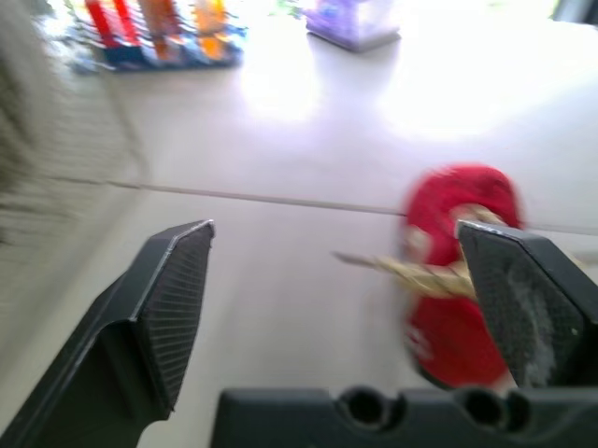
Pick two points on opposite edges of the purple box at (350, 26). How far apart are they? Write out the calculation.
Actual size ≈ 13.4 cm
Opposite edges: (306, 26), (399, 26)
Size in the image = 399 - 306 = 93 px
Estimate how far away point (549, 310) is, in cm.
6.5
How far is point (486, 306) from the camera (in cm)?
8.5
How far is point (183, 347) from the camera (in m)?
0.078
